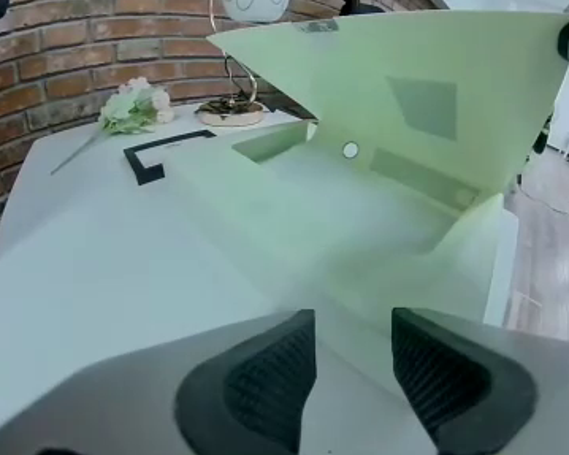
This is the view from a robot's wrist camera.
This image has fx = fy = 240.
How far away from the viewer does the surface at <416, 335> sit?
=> Approximately 87 mm
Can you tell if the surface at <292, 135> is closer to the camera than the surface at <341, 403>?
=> No
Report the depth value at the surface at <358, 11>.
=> Approximately 568 mm
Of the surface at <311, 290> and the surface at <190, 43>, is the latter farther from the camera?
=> Yes
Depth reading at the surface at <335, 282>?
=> Approximately 127 mm
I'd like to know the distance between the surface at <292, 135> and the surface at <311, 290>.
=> Approximately 253 mm
